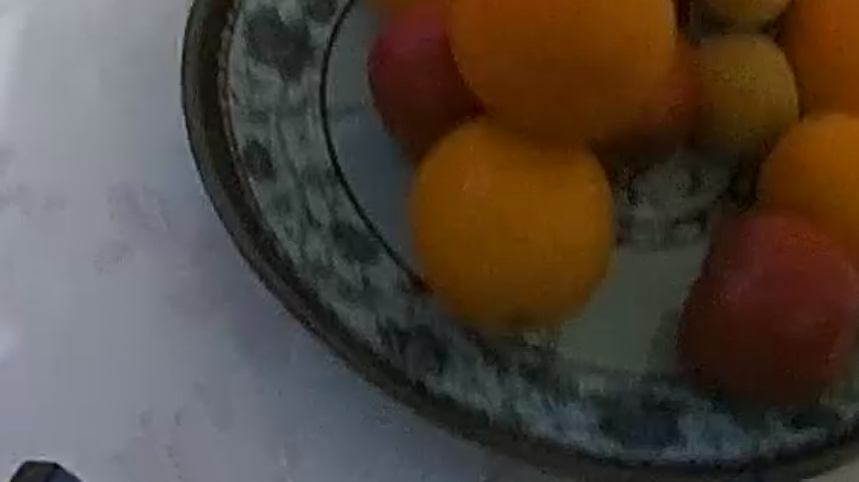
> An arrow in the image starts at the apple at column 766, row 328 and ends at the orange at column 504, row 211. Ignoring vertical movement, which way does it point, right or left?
left
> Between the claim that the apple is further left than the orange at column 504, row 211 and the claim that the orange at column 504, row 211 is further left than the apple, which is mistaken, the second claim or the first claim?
the first claim
